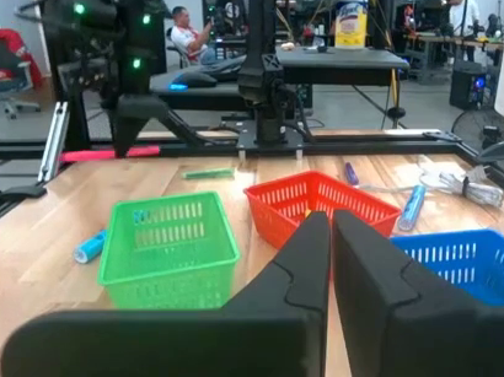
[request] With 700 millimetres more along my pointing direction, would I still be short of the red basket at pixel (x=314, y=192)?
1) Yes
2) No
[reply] 2
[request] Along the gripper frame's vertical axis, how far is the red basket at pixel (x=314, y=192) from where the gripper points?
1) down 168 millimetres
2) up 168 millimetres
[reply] 1
